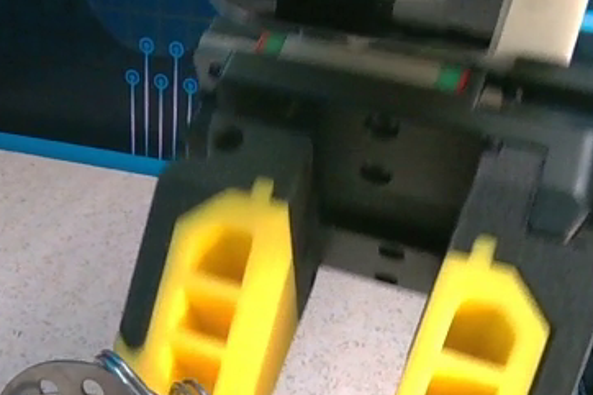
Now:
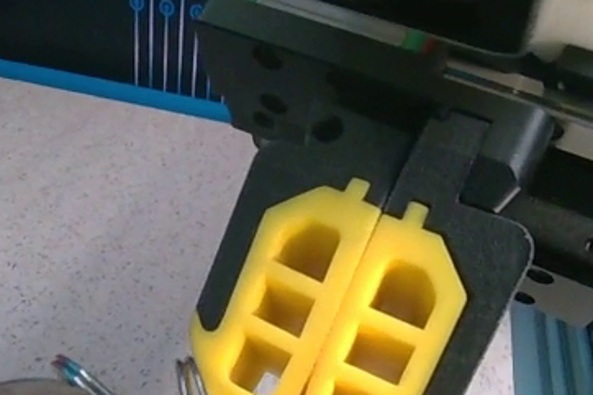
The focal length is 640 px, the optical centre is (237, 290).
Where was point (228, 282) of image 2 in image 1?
moved
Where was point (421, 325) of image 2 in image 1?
moved
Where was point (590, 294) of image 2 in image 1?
moved
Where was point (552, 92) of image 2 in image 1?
moved
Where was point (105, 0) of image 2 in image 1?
[102, 76]
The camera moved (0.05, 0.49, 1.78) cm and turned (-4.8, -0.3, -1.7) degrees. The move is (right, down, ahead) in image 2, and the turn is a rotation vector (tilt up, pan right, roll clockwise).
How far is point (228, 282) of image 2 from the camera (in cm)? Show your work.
In image 1: it moved, so can't triangulate
Depth ≈ 12.1 cm
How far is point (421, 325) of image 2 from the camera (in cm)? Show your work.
In image 1: it moved, so can't triangulate
Depth ≈ 11.6 cm
